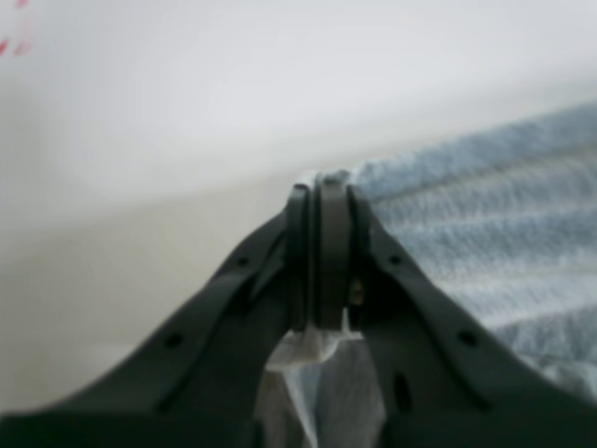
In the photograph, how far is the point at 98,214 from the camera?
0.189 m

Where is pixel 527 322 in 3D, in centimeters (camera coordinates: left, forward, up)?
(-10.6, 14.8, -4.6)

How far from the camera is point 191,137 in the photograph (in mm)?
191

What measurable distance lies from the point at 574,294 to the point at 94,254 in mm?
243

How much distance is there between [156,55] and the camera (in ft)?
0.646

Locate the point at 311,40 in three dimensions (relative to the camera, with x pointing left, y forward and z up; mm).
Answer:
(-8, 192, 104)

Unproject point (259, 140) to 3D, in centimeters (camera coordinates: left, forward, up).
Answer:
(2.1, 18.8, 4.6)

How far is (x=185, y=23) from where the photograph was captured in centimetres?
19.8

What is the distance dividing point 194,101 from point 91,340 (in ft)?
0.455

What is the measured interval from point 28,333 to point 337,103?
0.205 m

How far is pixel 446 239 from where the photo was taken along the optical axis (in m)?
0.156

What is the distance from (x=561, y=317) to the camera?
14.8 cm

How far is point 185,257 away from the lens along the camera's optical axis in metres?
0.185

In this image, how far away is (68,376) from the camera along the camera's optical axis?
0.597ft

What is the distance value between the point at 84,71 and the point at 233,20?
8.7 centimetres

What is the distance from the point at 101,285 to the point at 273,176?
107 mm

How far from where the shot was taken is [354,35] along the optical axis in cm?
19.0

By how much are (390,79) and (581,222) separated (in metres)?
0.121
